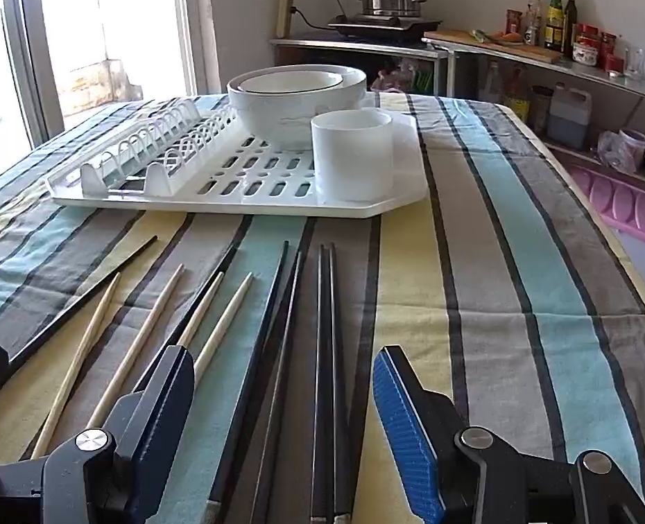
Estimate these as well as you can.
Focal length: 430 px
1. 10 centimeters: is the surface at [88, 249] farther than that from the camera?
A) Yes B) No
A)
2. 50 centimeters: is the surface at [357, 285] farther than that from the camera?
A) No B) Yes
A)
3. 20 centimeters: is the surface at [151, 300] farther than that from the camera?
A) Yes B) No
A)
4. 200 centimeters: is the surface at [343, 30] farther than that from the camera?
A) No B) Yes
A)
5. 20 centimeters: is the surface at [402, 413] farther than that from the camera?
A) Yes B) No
B)
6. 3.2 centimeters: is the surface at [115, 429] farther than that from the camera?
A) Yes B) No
A)
